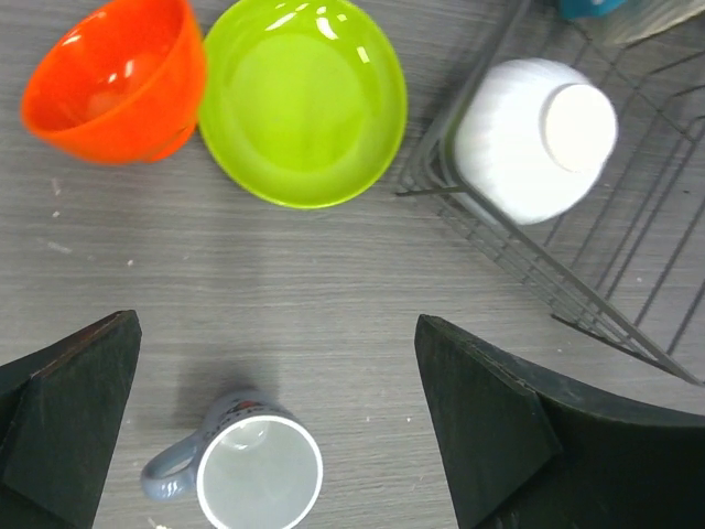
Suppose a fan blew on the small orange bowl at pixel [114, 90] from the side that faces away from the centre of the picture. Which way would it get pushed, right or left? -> Right
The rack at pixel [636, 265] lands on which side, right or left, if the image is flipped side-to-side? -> Left
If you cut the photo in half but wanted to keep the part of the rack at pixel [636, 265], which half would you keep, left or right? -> Right
